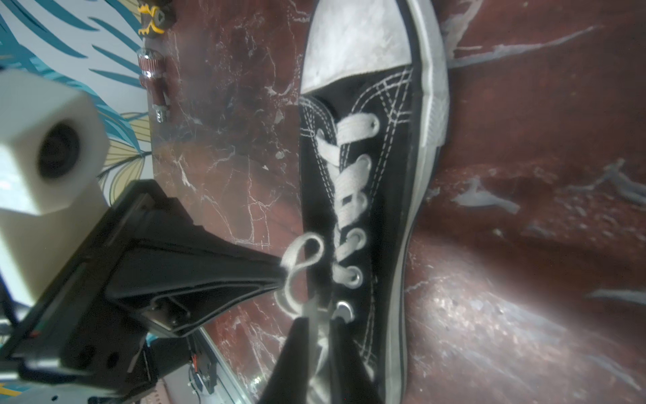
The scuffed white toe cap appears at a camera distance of 9.9 centimetres.
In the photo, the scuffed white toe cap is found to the right of the gripper.
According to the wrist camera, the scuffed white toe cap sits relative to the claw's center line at 10.1 centimetres up.
